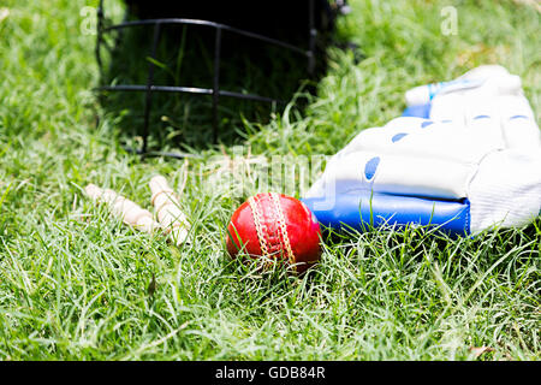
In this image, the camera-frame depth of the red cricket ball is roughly 61.0 centimetres.
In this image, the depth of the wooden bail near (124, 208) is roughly 69.7 centimetres.
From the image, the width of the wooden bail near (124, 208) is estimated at 1.7 centimetres.
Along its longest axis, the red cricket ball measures 7.0 centimetres.
